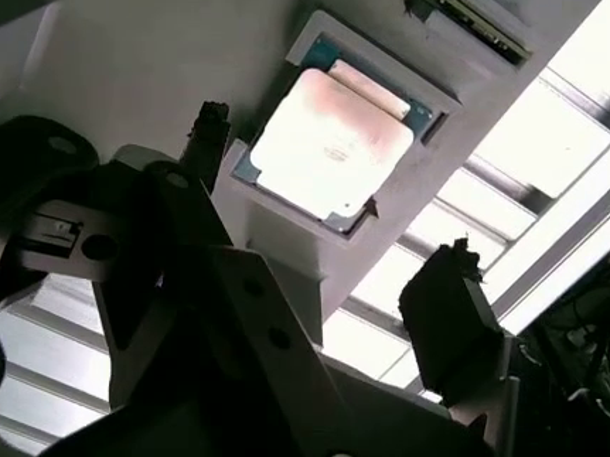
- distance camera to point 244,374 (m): 0.075
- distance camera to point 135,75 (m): 0.185
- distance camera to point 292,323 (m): 0.083
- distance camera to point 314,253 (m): 0.223
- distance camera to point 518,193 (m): 0.219
